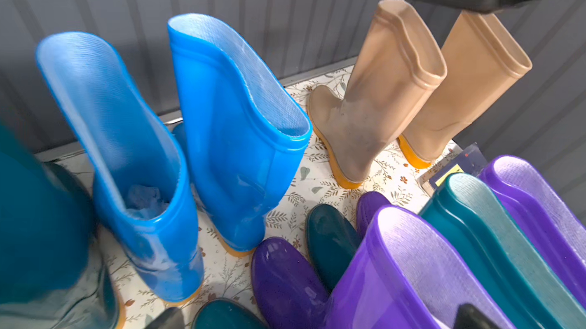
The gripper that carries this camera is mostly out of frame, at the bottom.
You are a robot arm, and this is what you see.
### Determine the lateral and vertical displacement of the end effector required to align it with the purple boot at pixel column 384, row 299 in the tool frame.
4.2 cm to the right, 6.4 cm down

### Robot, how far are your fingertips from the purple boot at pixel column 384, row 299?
9.5 cm

